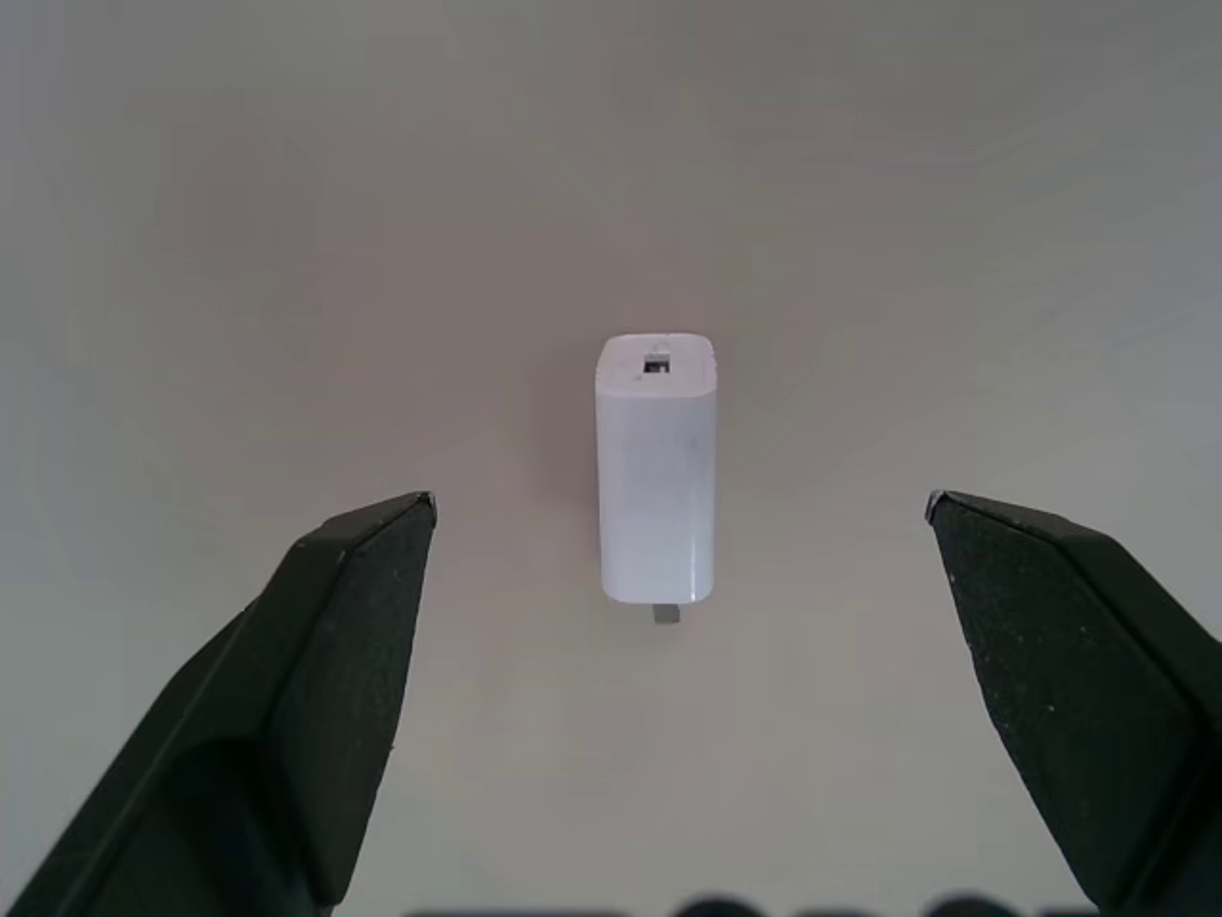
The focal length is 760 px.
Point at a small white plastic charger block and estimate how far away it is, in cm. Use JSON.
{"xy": [659, 470], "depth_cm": 14.4}
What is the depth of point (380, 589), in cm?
8.2
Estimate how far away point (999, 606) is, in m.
0.09
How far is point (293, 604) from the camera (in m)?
0.07
